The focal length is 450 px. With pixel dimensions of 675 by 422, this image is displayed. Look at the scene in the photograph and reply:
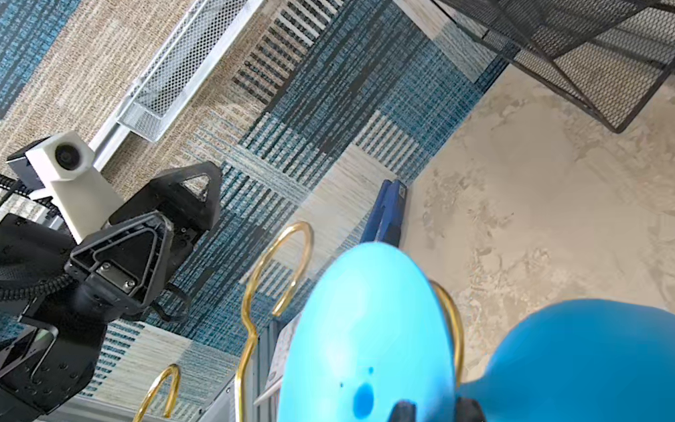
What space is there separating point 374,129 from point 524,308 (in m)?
0.42

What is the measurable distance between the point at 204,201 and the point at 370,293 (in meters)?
0.36

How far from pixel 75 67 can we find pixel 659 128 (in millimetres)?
738

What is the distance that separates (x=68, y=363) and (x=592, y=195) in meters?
0.54

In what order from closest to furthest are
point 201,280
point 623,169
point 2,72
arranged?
1. point 623,169
2. point 2,72
3. point 201,280

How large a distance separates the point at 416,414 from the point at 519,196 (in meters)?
0.49

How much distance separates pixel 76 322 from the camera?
501 mm

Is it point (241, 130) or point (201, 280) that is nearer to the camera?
point (241, 130)

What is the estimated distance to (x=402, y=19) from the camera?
700 millimetres

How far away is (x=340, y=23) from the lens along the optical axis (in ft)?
2.28

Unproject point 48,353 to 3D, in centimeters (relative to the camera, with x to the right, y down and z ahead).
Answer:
(-25.2, 11.7, 49.0)

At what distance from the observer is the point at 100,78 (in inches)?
27.58

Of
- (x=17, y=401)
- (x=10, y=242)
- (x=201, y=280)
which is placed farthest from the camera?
(x=201, y=280)

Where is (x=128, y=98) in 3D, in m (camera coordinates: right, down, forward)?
(-0.265, -0.142, 0.665)

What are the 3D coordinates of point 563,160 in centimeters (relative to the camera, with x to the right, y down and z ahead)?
(27.0, -5.6, 49.6)

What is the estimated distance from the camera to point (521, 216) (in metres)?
0.52

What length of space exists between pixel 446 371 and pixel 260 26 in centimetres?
67.4

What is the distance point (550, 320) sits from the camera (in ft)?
0.45

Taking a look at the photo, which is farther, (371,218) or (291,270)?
(291,270)

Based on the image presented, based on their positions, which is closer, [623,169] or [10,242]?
[623,169]

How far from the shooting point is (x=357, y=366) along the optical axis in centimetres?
12.4

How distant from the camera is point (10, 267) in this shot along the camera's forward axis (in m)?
0.46

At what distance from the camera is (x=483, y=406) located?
0.394 ft
